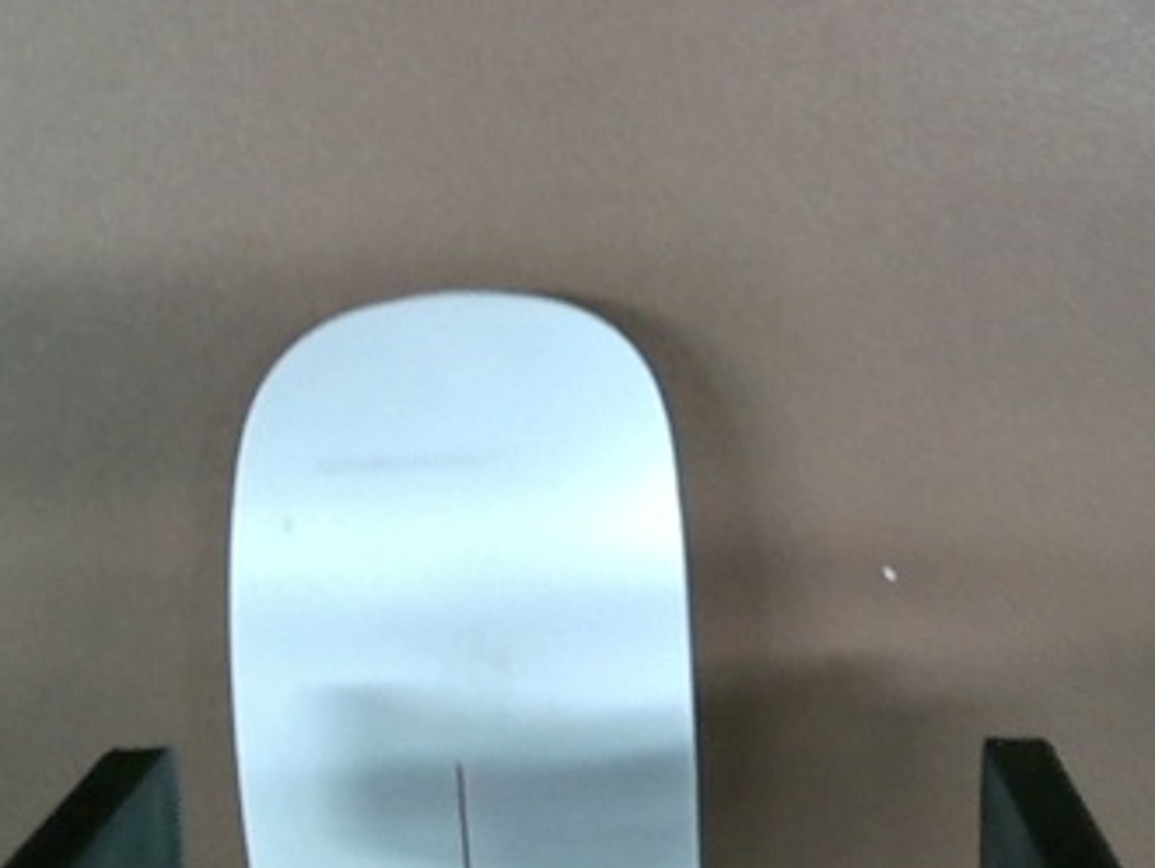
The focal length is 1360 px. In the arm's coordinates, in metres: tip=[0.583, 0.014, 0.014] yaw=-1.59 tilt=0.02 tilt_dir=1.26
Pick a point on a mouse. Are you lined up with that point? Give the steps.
Mouse: at (456, 558)
Spot straight below the gripper: (592, 741)
Offset right in the picture ≈ -0.016 m
Offset up in the picture ≈ 0.024 m
Picture right, in the arm's axes = (cos(yaw), sin(yaw)) = (cos(-1.59), sin(-1.59)) = (-0.019, -1.000)
Picture up, in the arm's axes = (-sin(yaw), cos(yaw)) = (1.000, -0.019)
Move = offset right × picture right + offset up × picture up = -0.016 × (-0.019, -1.000) + 0.024 × (1.000, -0.019) = (0.024, 0.016) m
New position = tip + move = (0.583, 0.014) + (0.024, 0.016) = (0.607, 0.030) m
Length of the move = √(0.024² + 0.016²) = 0.029 m
Lined up (within 0.02 m)? 0.029 ≥ 0.02, so no
